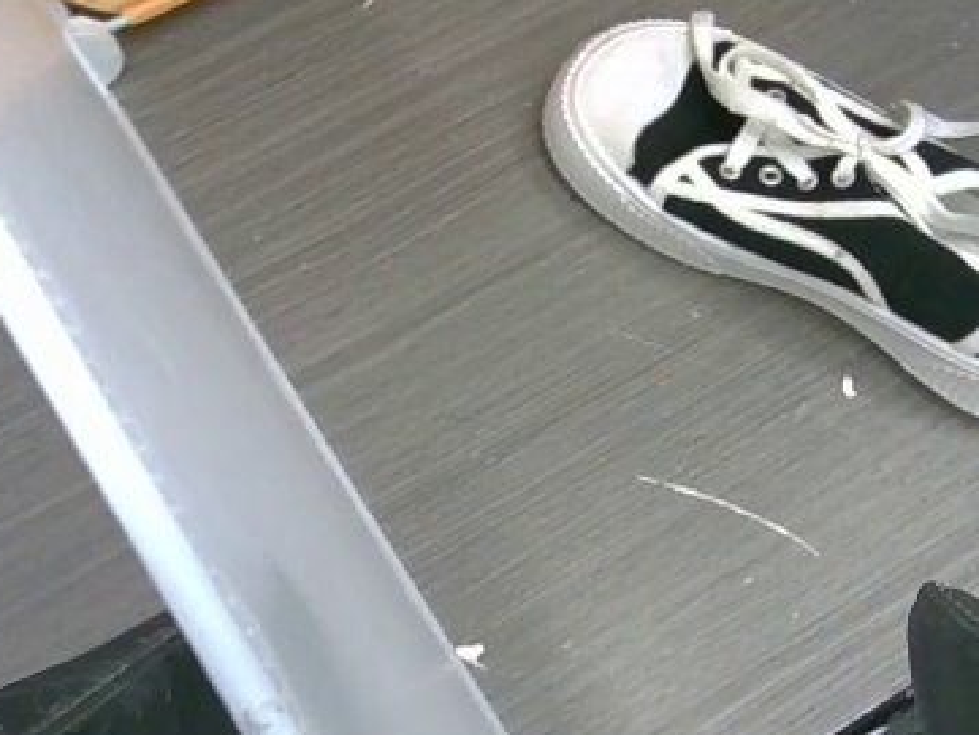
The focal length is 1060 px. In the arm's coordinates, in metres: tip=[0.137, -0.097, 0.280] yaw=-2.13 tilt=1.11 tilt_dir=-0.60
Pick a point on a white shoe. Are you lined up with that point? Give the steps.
White shoe: at (714, 147)
Going straight down, the gripper lands at: (548, 674)
Offset right in the image ≈ 0.059 m
Offset up in the image ≈ 0.198 m
Image right, in the arm's axes = (cos(yaw), sin(yaw)) = (cos(-2.13), sin(-2.13)) = (-0.531, -0.848)
Image up, in the arm's axes = (-sin(yaw), cos(yaw)) = (0.848, -0.531)
Move = offset right * image right + offset up * image up = 0.059 * (-0.531, -0.848) + 0.198 * (0.848, -0.531) = (0.137, -0.155) m
New position = tip + move = (0.137, -0.097) + (0.137, -0.155) = (0.274, -0.252) m
Distance to move = sqrt(0.137^2 + (-0.155)^2) = 0.207 m
Lined up (within 0.02 m)? 0.207 >= 0.02, so no
